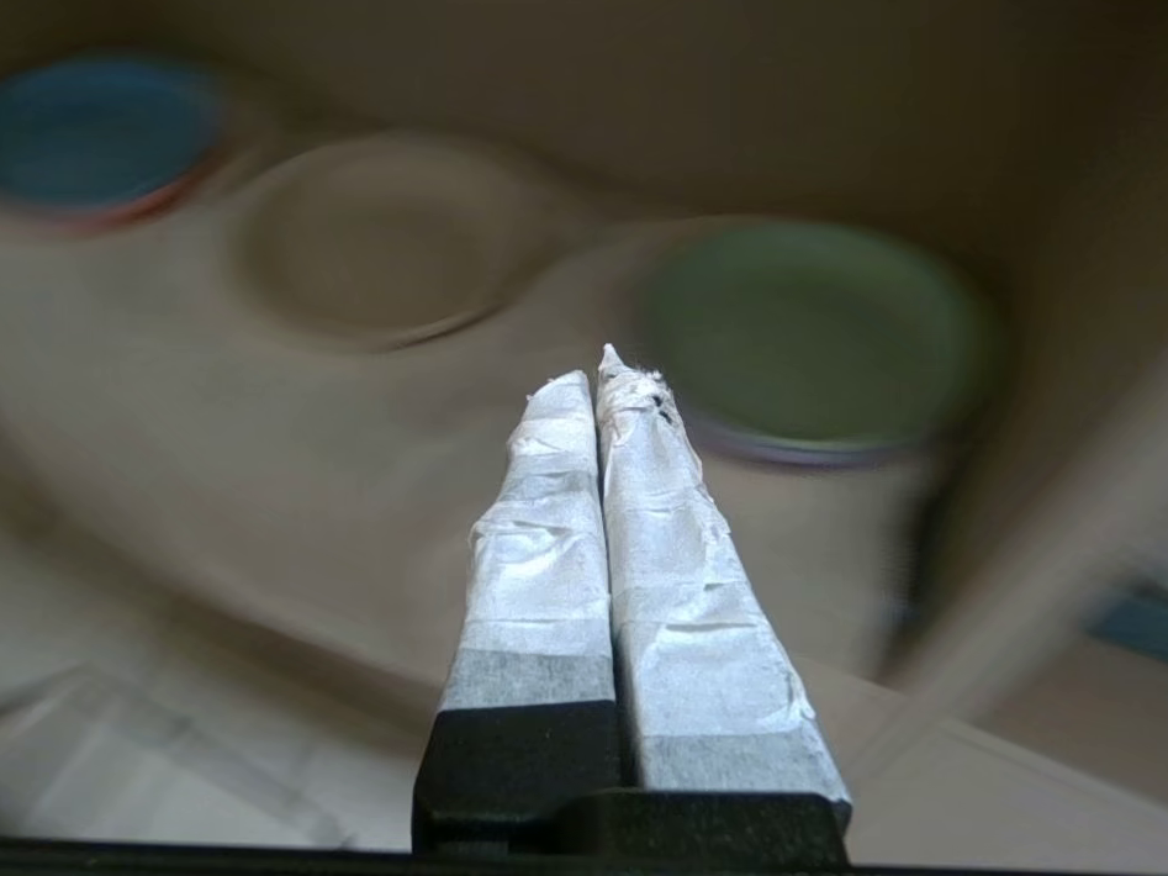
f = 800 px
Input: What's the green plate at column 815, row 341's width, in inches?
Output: My estimate is 7.3 in.
